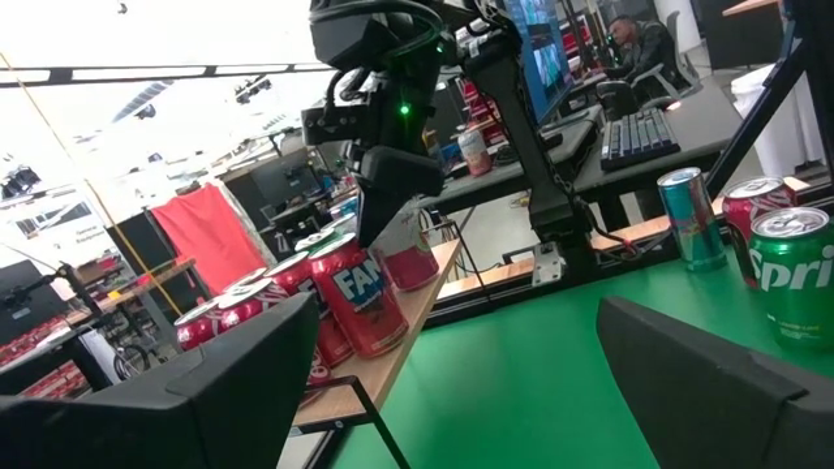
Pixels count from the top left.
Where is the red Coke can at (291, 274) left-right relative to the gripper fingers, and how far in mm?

left: 145 mm

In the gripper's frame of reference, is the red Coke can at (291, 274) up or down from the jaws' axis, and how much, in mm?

down: 128 mm

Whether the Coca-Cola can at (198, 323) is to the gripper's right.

nope

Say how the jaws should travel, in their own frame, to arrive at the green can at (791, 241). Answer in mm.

right: 305 mm, down: 69 mm and forward: 238 mm

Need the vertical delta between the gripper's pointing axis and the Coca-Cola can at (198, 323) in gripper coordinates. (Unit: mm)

down: 159 mm

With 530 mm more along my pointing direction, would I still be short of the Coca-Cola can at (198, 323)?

nope

